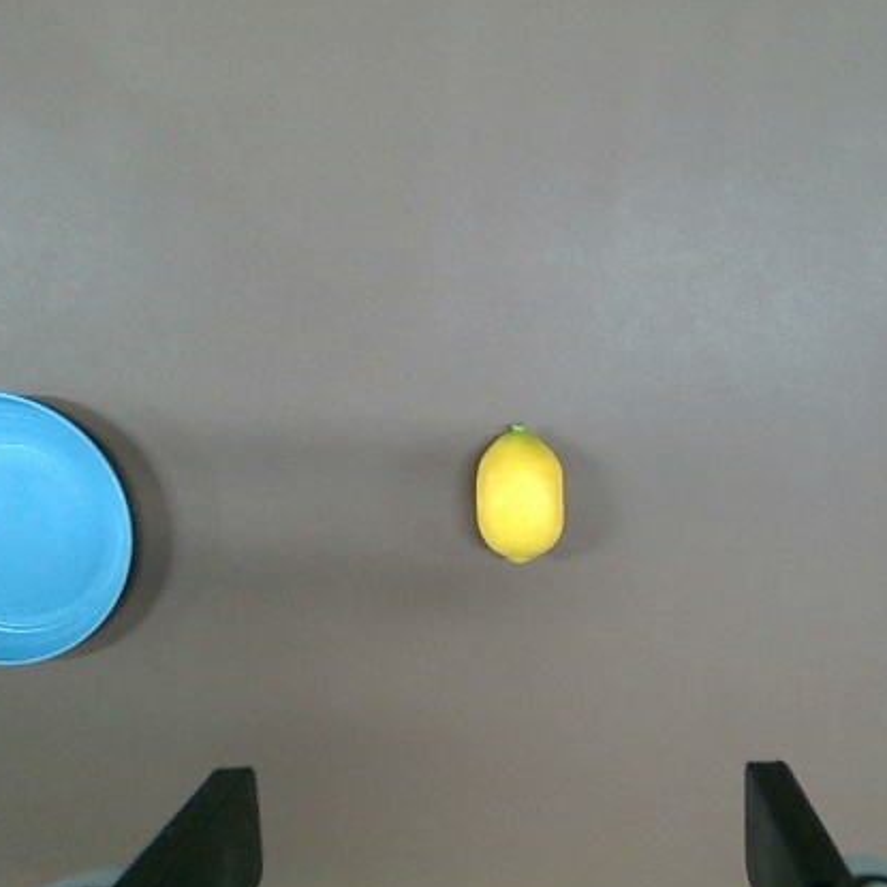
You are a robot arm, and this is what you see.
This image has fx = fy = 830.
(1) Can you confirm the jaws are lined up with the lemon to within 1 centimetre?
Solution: No.
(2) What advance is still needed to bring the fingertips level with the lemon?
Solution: Approx. 36.9 centimetres.
